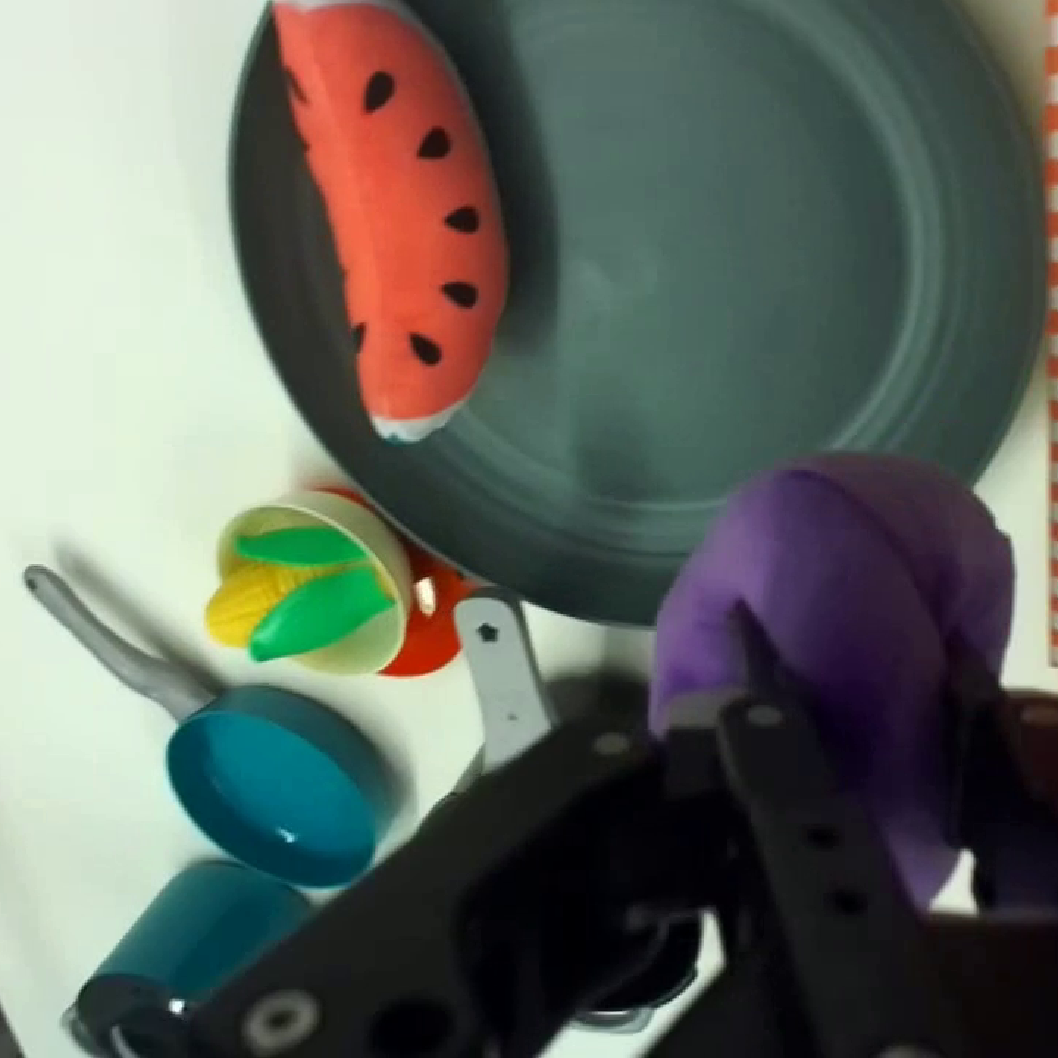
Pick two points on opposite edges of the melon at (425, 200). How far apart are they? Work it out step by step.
Real size ~ 5.0 cm
Edges: (329, 224), (495, 183)
Size in pixels = sqrt((495 - 329)**2 + (224 - 183)**2) = 171 px
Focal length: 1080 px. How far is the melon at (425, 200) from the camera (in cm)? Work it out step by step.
Depth = focal length * real size / size in pixels = 1080 * 5.0 / 171 = 31.6 cm
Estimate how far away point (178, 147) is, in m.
0.384
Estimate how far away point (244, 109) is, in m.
0.332
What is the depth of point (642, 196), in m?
0.342
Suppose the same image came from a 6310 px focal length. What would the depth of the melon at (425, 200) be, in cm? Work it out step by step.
Depth = focal length * real size / size in pixels = 6310 * 5.0 / 171 = 184.5 cm
